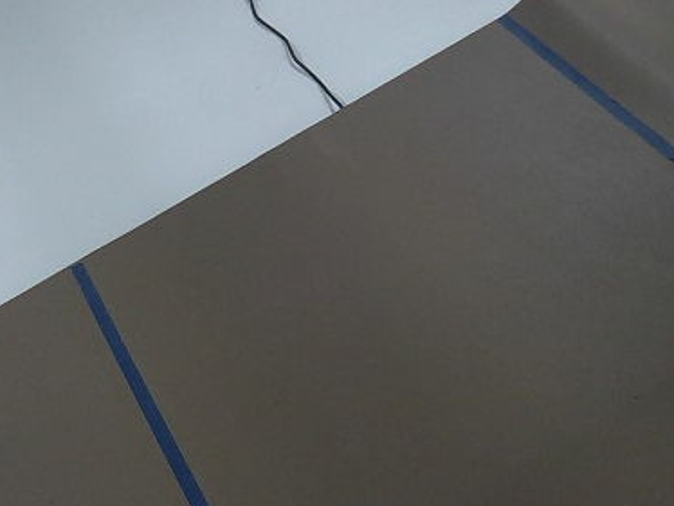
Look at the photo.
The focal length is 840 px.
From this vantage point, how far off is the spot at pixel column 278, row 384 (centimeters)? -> 55.0cm
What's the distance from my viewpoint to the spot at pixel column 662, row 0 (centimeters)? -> 69.0cm
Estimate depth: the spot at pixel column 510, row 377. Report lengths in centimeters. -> 52.7cm
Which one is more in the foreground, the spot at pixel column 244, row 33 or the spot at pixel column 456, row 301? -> the spot at pixel column 456, row 301
